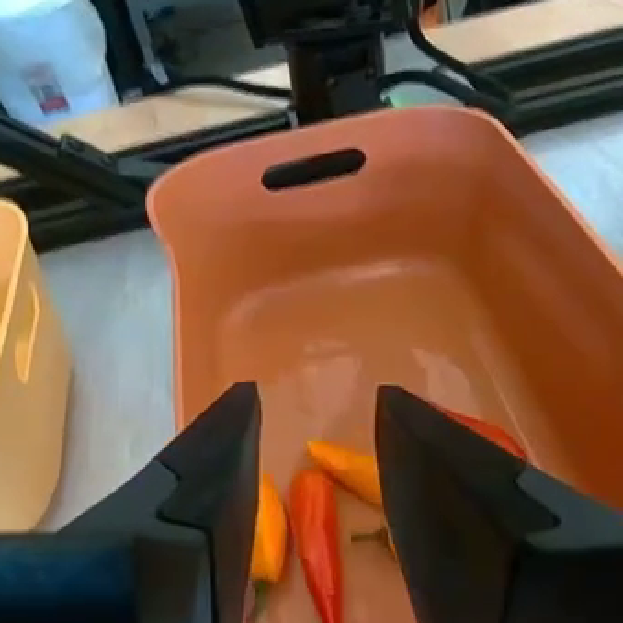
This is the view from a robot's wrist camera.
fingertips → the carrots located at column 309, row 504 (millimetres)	111
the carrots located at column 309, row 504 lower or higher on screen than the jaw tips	lower
